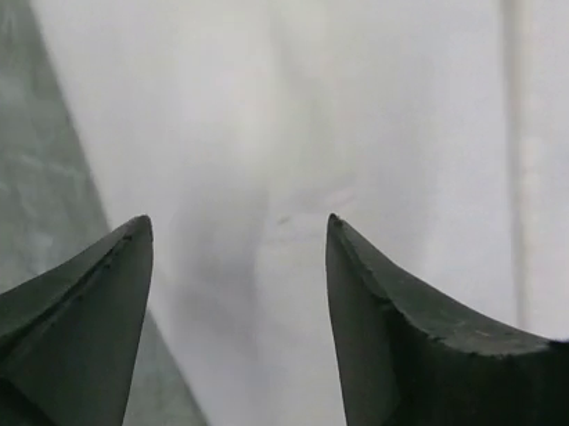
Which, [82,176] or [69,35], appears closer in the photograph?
[69,35]

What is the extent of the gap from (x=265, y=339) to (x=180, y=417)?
63mm

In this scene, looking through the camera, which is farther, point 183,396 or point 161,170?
point 183,396

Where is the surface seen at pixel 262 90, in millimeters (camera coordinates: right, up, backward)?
(-9, 48, -210)

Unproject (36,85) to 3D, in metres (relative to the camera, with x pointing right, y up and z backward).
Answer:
(-0.093, 0.048, -0.195)

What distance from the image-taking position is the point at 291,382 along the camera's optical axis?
28.5 centimetres

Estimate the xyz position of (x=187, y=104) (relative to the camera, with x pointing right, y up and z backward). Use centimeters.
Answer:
(-3.8, 4.2, -20.8)

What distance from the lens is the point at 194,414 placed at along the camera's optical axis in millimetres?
284

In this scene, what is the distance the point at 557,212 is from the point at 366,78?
0.118 meters

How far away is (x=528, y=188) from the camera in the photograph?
0.252 meters

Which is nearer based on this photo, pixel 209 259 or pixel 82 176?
pixel 82 176

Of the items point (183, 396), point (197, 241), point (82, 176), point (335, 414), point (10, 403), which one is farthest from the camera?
point (335, 414)

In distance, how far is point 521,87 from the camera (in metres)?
0.227

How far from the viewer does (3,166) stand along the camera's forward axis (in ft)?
0.681

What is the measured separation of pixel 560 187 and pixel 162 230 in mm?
180

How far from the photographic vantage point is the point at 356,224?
246 millimetres

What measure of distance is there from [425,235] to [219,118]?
0.111m

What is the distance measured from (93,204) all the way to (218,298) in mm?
72

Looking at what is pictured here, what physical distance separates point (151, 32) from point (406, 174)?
4.79 inches

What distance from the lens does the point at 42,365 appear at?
0.076 m

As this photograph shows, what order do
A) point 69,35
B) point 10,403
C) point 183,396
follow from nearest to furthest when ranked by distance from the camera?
1. point 10,403
2. point 69,35
3. point 183,396

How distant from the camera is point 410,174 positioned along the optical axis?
0.784ft

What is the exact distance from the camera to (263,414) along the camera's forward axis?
0.958 feet
